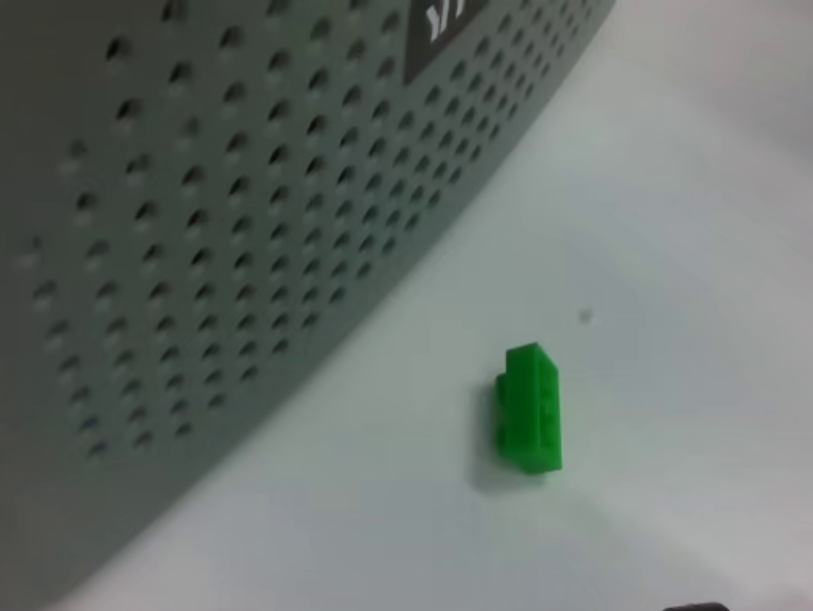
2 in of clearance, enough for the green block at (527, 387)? yes
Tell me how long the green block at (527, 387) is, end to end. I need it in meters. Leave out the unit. 0.034
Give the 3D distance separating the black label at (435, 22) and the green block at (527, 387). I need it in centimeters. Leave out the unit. 10.1
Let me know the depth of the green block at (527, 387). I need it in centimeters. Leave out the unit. 25.6
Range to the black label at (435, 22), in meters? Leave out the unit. 0.193
